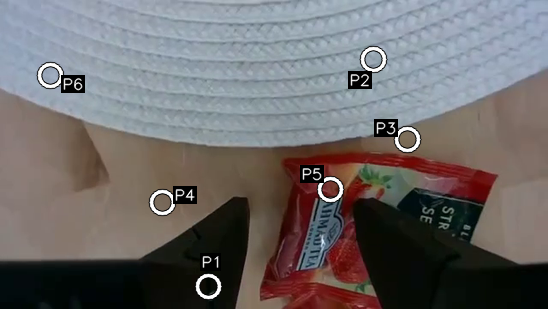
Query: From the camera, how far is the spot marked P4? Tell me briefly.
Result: About 10.2 cm.
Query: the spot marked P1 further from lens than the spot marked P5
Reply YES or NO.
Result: NO
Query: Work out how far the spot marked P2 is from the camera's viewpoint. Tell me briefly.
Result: Close to 8.1 cm.
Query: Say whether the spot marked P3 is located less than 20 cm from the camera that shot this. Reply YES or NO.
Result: YES
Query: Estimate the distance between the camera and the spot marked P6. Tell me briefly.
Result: Maybe 8.9 cm.
